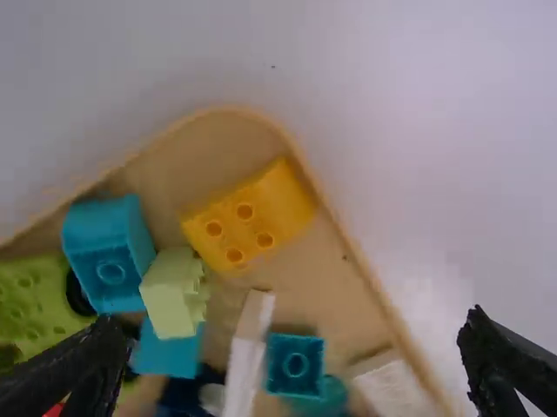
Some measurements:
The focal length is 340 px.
Does 30 millimetres of forward motion overshoot the pale-green plastic block at (171, 292), in terms of where the gripper's fingertips end up? True or false?
False

Horizontally, is the teal plastic block at (104, 252) on the left of the gripper? True or false?
True

If only the gripper can move, must it move right to line up with the pale-green plastic block at (171, 292)? True or false?
False

